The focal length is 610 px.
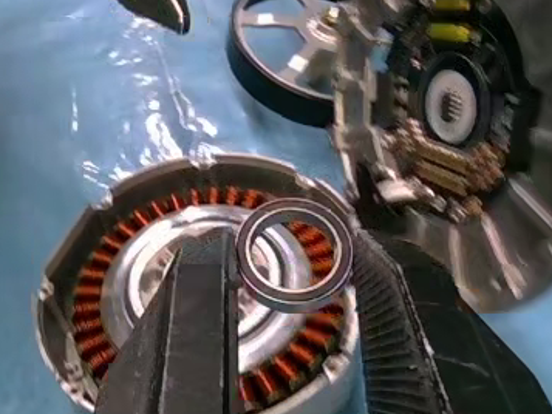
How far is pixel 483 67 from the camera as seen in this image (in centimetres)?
13.5

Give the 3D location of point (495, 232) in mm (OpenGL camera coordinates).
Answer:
(46, -5, -134)

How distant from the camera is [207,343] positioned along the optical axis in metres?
0.069

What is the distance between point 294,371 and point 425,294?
77 millimetres

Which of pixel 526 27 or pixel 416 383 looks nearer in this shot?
pixel 416 383

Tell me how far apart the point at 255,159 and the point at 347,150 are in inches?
1.24

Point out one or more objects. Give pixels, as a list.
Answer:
- small ring (293,258)

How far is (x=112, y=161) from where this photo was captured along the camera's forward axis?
0.866 ft

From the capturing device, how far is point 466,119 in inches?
5.56

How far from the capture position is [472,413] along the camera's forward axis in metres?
0.064

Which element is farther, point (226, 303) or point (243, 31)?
point (243, 31)

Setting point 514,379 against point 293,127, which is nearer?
point 514,379

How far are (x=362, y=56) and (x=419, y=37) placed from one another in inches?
0.84

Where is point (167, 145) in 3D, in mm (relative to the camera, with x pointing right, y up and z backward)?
(-48, 27, -267)

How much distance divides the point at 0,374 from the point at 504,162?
0.170 m

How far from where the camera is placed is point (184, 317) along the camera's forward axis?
72 mm

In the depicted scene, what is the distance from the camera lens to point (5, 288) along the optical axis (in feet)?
0.735

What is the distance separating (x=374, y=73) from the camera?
0.165m
